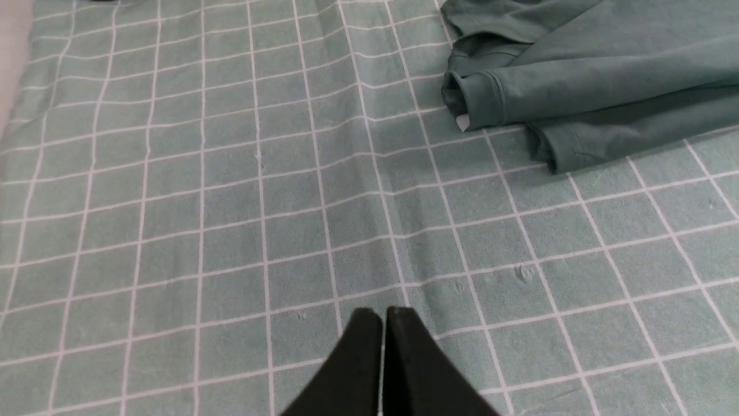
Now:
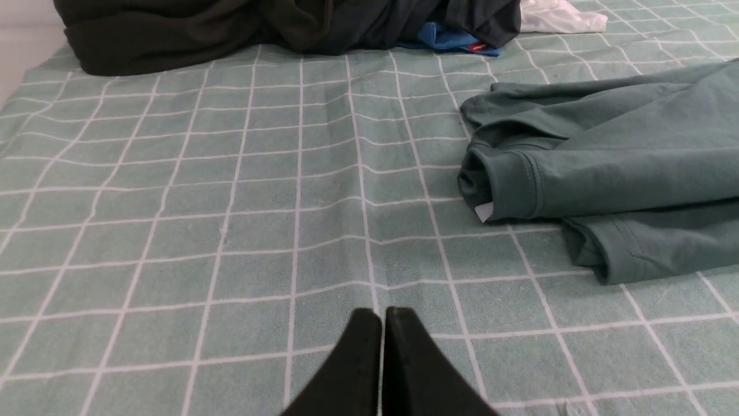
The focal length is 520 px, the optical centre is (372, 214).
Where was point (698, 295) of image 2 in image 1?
[624, 176]
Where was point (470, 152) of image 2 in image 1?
[449, 74]
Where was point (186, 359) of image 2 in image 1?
[258, 261]
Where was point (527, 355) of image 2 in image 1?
[495, 235]
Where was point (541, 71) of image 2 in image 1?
out of view
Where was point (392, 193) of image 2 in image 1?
[388, 108]
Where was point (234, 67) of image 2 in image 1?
out of view
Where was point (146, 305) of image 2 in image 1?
[217, 224]
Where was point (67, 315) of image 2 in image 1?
[161, 238]
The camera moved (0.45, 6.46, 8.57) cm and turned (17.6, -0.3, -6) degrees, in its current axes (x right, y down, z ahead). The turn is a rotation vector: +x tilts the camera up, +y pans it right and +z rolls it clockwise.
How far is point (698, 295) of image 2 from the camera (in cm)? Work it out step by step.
In image 1: (624, 176)
Lens distortion: small
Corrected for the turn = (624, 176) rotated by (-17.6, 0.3, 6) degrees = (630, 366)
Shift in y = 366 - 295 = 71 px
Pixels from centre = 366 - 214 = 152 px
Depth = (focal length * move down - pixels from centre * move ahead) / shift = (520 * 6.46 - 152 * 8.57) / 71 = (3359.2 - 1302.64) / 71 = 2056.56 / 71 = 29.0 cm
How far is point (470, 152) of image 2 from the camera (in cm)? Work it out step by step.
In image 1: (449, 74)
Lens distortion: small
Corrected for the turn = (449, 74) rotated by (-17.6, 0.3, 6) degrees = (455, 245)
Shift in y = 245 - 152 = 93 px
Pixels from centre = 245 - 214 = 31 px
Depth = (focal length * move down - pixels from centre * move ahead) / shift = (520 * 6.46 - 31 * 8.57) / 93 = (3359.2 - 265.67) / 93 = 3093.53 / 93 = 33.3 cm
